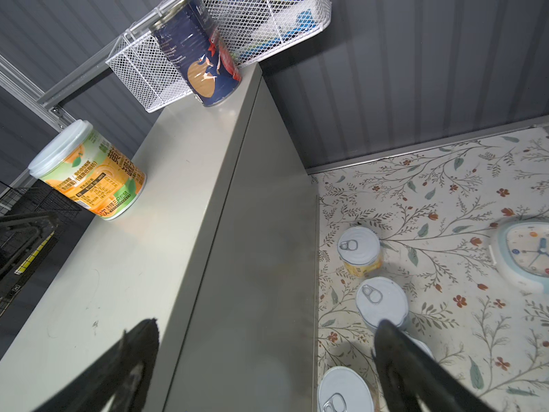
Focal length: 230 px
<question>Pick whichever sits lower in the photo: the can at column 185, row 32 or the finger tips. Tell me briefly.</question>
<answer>In the photo, the finger tips appear lower than the can at column 185, row 32.</answer>
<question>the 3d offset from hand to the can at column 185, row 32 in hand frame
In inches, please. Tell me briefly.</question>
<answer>Approximately 3.6 inches left, 5.2 inches up and 10.6 inches forward.</answer>
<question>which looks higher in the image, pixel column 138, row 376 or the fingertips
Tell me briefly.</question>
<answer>The fingertips are higher in the image.</answer>
